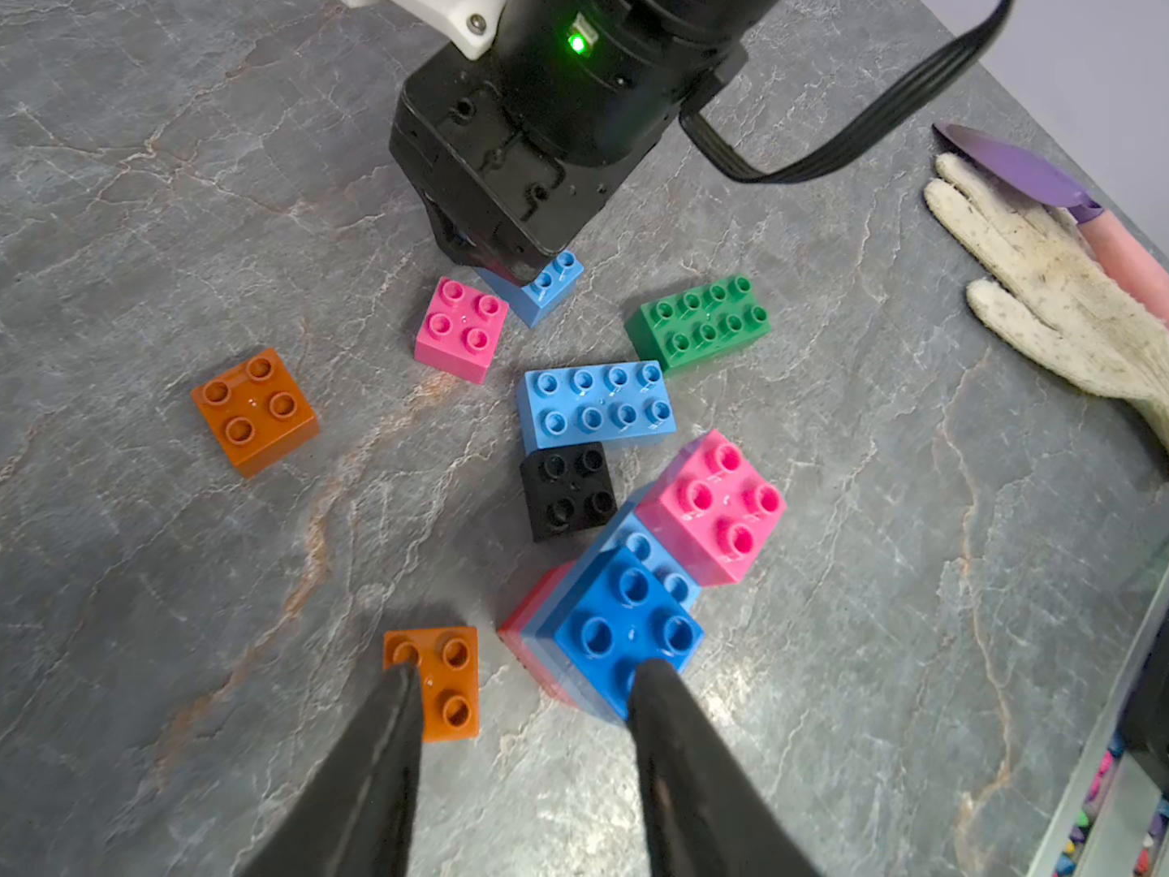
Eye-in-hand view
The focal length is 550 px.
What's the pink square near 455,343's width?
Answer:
1.2 inches.
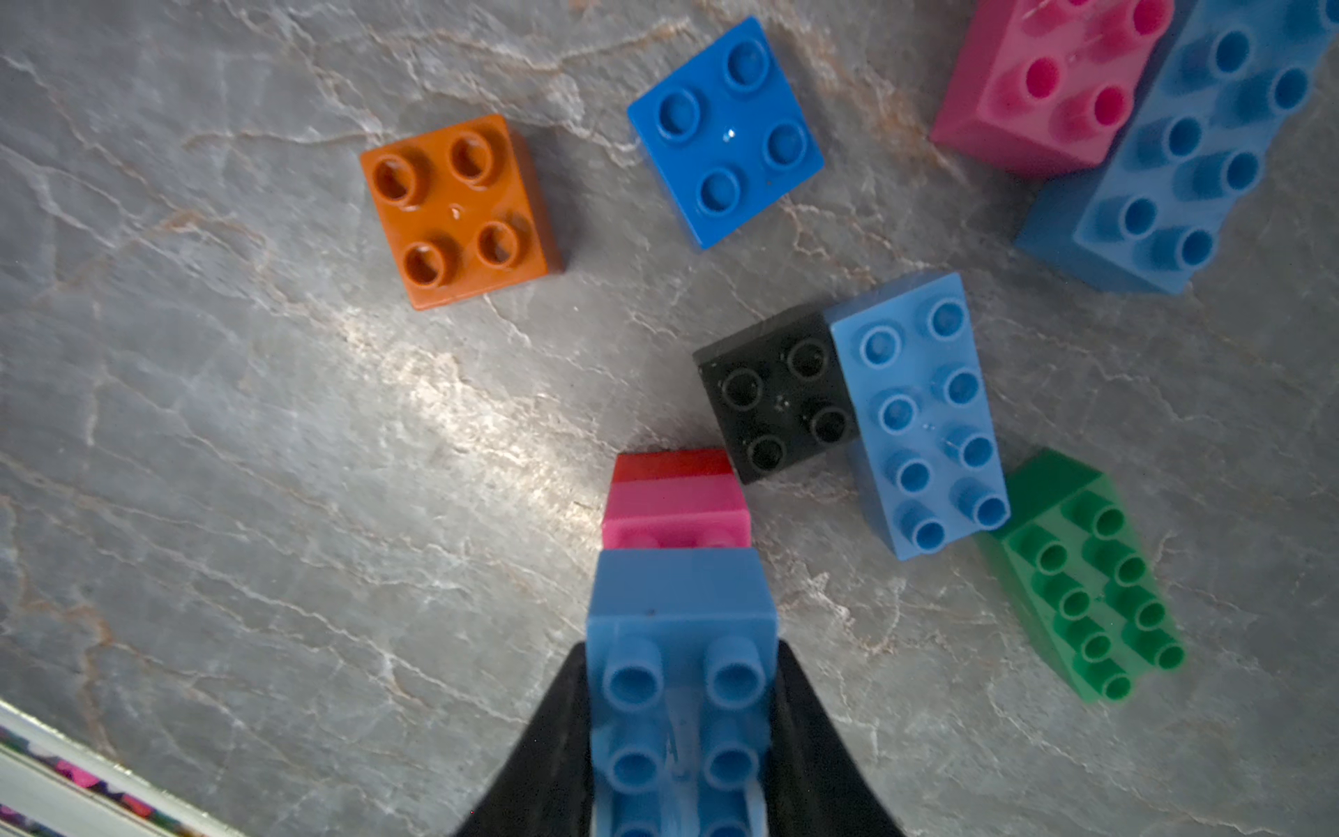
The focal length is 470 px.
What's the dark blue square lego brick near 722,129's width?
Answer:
1.2 inches.
